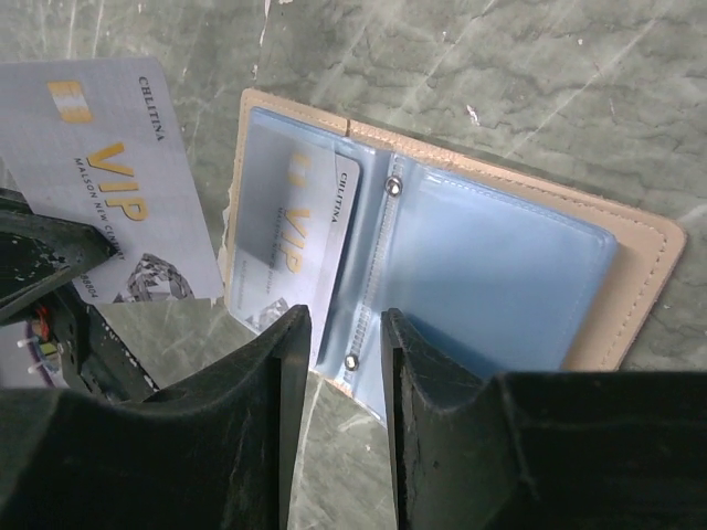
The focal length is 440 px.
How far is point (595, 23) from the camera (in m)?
0.101
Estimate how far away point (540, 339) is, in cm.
11.0
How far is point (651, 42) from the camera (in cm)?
9.6
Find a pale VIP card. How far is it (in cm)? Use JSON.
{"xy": [92, 148], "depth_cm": 12.6}
